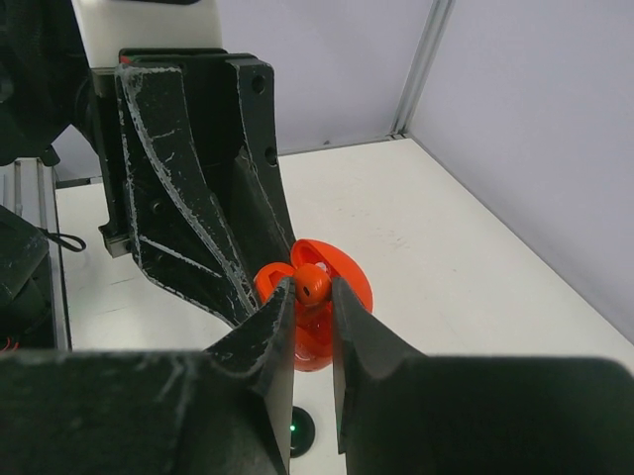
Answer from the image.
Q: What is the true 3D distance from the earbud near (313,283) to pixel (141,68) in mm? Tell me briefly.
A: Straight line: 99 millimetres.
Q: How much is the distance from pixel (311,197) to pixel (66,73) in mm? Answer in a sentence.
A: They're about 483 millimetres apart.
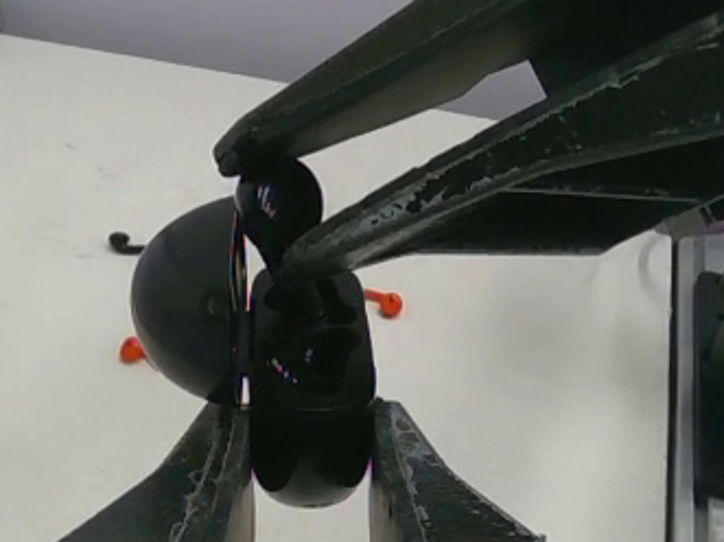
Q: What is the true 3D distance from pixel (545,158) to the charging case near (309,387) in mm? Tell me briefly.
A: Straight line: 48 millimetres.
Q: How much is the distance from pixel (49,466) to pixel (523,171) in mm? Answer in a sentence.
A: They're about 429 millimetres apart.
